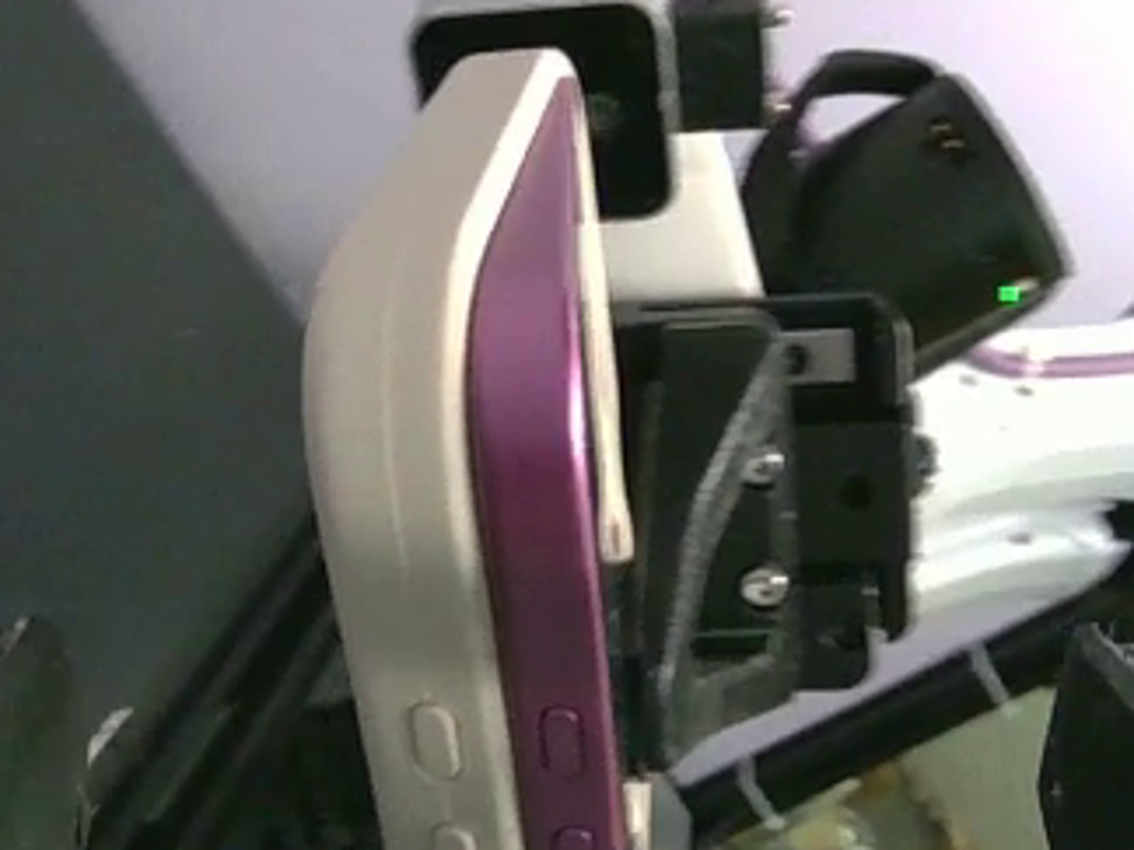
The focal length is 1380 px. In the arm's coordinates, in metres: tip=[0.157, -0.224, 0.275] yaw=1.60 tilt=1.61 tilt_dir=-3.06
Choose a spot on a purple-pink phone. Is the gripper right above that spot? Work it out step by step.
Purple-pink phone: pixel (533, 438)
Where the gripper would land: (550, 725)
Offset right in the picture: about -0.017 m
Offset up in the picture: about 0.005 m
Picture right, in the arm's axes = (cos(yaw), sin(yaw)) = (cos(1.60), sin(1.60)) = (-0.029, 1.000)
Picture up, in the arm's axes = (-sin(yaw), cos(yaw)) = (-1.000, -0.029)
Move = offset right * picture right + offset up * picture up = -0.017 * (-0.029, 1.000) + 0.005 * (-1.000, -0.029) = (-0.005, -0.017) m
Target = tip + move = (0.157, -0.224) + (-0.005, -0.017) = (0.152, -0.241) m
Distance to move = sqrt((-0.005)^2 + (-0.017)^2) = 0.018 m
Lined up (within 0.02 m)? 0.018 < 0.02, so yes
